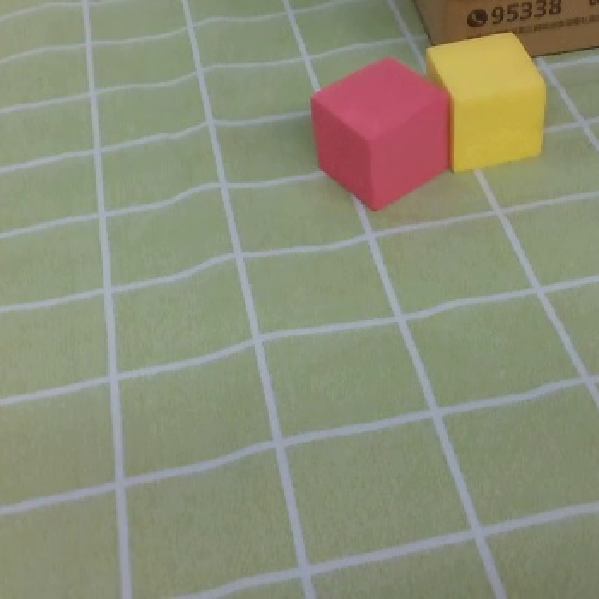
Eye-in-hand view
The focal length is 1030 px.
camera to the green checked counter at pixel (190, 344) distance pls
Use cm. 35.1 cm
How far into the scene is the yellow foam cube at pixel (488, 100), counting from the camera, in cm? 38.5 cm
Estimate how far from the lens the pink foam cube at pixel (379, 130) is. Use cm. 37.2 cm
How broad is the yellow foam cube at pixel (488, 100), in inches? 1.4 in
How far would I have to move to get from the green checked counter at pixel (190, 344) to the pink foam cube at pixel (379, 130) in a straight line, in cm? 10.1 cm
